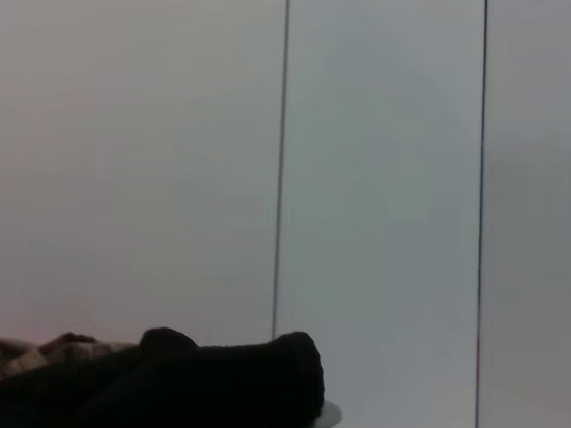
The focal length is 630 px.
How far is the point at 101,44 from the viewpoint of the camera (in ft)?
1.62

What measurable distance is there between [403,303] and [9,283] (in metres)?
0.45

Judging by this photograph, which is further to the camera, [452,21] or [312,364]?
[452,21]

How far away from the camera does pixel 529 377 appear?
32.14 inches

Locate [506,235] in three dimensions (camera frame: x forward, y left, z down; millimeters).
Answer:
(846, -294, 29)

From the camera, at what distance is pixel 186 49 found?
1.797 ft

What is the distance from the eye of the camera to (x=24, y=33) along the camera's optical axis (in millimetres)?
454

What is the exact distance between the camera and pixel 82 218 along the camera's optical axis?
1.582ft

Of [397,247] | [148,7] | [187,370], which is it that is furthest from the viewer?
[397,247]

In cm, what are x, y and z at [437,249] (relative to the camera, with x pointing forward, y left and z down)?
(79.5, -19.2, 4.4)

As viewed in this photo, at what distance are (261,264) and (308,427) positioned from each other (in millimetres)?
326

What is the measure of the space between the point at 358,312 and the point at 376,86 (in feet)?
0.85

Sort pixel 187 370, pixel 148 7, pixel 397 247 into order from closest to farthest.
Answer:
pixel 187 370 → pixel 148 7 → pixel 397 247

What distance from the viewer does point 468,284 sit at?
83.9 cm

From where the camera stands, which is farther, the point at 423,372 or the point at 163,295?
the point at 423,372

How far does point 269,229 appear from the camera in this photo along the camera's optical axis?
0.61 metres

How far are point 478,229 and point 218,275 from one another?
436mm

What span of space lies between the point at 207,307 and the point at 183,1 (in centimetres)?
26.7

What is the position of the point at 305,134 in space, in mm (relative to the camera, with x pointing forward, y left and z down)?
(647, -20, -82)

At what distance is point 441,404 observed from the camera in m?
0.79

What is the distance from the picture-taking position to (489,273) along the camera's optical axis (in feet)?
2.79

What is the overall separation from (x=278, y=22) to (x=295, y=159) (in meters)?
0.14

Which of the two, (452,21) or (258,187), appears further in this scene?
(452,21)
